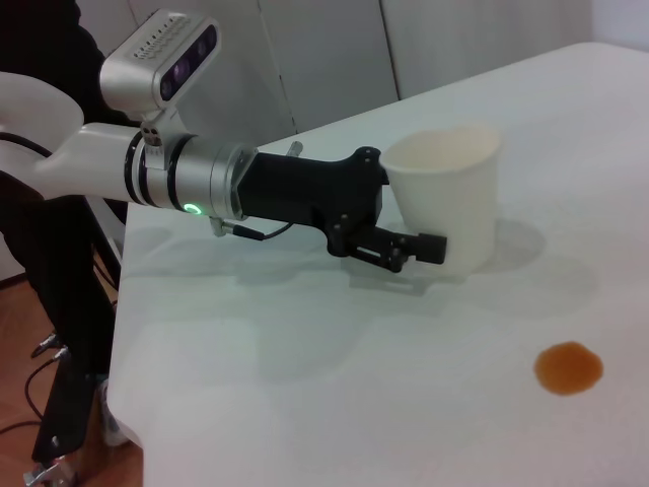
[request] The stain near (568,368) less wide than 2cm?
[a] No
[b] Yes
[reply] a
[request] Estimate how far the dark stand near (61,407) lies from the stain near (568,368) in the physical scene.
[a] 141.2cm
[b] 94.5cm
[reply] a
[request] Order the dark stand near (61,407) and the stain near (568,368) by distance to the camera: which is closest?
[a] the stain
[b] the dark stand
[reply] a
